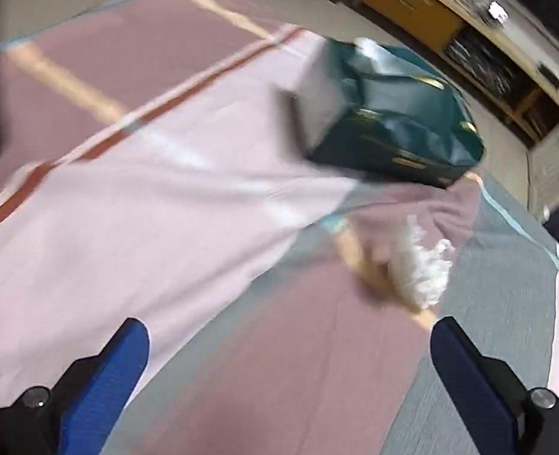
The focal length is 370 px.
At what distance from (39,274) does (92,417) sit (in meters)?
0.123

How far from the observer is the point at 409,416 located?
19.7cm

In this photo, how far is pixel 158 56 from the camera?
11.30 inches

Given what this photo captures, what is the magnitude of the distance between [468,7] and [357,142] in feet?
7.026

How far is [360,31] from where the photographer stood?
1.778 meters

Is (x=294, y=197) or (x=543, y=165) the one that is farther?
(x=543, y=165)

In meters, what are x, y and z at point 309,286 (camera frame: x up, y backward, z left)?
(-0.036, -0.220, -0.018)

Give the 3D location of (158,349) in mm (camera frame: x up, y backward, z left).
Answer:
(-59, -165, 59)

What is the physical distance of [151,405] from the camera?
0.152m

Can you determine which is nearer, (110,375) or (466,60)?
(110,375)

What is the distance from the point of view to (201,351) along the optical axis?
176 millimetres

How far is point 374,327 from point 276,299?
0.224 ft

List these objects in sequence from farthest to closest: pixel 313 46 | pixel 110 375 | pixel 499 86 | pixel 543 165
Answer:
pixel 499 86 → pixel 543 165 → pixel 313 46 → pixel 110 375

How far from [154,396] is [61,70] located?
249 millimetres

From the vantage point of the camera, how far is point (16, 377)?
124 mm

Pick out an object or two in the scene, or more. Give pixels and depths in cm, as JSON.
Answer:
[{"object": "green box", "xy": [386, 115], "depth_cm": 25.0}]

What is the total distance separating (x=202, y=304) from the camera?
0.572 feet

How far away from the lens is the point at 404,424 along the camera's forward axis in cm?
19.3
